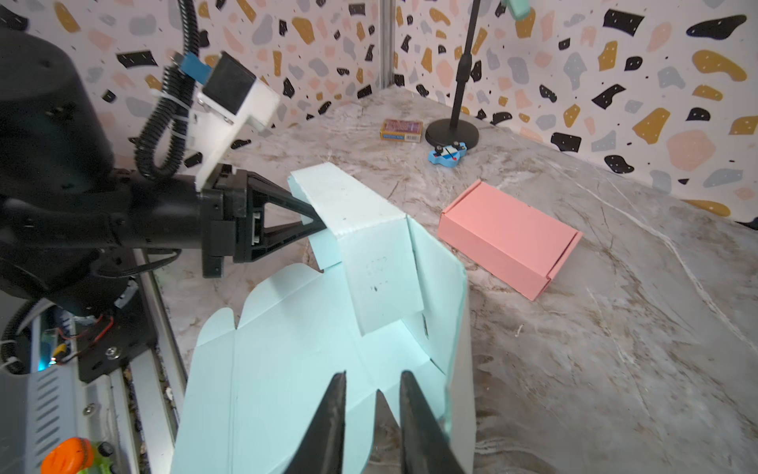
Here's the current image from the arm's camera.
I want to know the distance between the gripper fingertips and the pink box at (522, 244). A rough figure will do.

310 mm

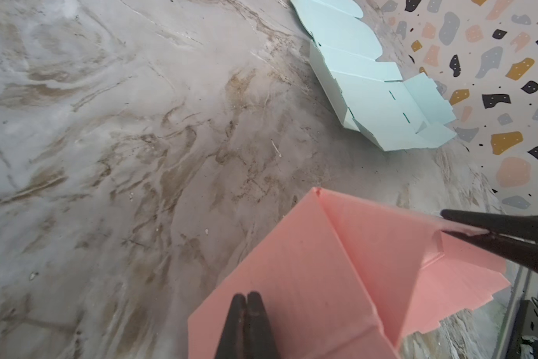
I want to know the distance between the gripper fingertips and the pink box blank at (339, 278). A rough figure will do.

38 mm

